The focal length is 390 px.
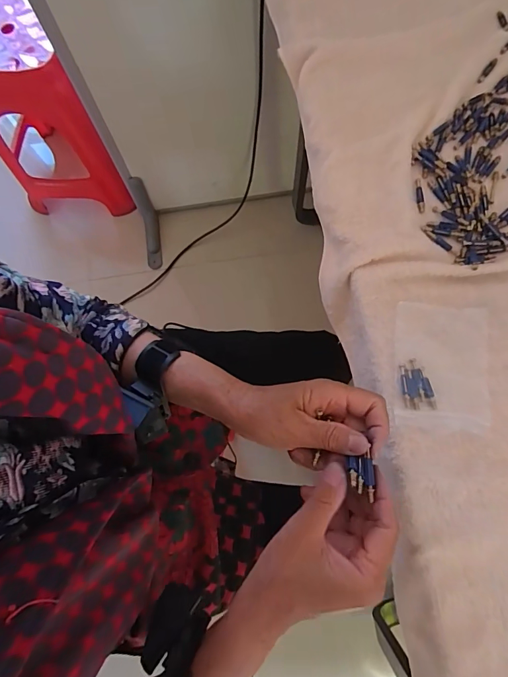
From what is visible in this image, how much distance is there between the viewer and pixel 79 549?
0.229m

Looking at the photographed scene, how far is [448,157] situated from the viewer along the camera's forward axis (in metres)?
0.434

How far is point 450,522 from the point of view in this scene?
0.326m

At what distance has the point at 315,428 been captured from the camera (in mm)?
291

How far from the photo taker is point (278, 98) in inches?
40.44

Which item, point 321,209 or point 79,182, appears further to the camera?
point 79,182

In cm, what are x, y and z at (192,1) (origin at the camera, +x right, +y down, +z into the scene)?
(-12.6, -69.4, 81.3)

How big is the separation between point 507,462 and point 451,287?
0.541ft

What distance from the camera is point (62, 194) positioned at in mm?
1249

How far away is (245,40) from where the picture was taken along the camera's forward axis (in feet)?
2.960

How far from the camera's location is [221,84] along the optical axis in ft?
3.307

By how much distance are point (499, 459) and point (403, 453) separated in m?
0.080

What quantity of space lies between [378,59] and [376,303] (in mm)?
306

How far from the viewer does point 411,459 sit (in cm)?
34.3

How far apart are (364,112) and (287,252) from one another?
2.725 feet

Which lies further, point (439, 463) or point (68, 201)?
point (68, 201)

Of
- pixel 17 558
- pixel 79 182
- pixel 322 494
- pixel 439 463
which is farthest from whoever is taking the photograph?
pixel 79 182

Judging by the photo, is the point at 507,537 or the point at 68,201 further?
the point at 68,201

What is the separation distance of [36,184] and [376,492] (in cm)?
136.8

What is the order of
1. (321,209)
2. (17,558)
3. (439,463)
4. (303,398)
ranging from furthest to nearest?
1. (321,209)
2. (439,463)
3. (303,398)
4. (17,558)

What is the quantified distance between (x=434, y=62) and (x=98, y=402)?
53.5 cm

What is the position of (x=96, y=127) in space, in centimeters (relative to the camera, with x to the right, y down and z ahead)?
(-40.4, -54.2, 101.6)

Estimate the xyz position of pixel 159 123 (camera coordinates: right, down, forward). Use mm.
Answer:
(-264, -598, 1100)
